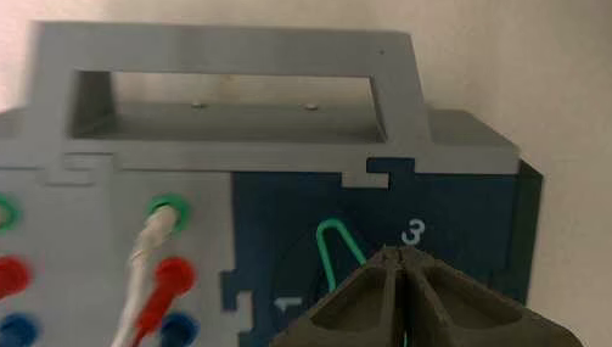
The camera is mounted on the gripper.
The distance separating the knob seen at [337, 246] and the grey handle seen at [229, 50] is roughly 77 millimeters.
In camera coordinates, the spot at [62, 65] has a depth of 177 millimeters.
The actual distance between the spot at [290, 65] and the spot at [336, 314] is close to 101 millimeters.
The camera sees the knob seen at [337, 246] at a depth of 190 millimeters.
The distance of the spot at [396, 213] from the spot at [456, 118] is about 65 millimeters.
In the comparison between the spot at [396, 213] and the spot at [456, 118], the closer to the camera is the spot at [396, 213].
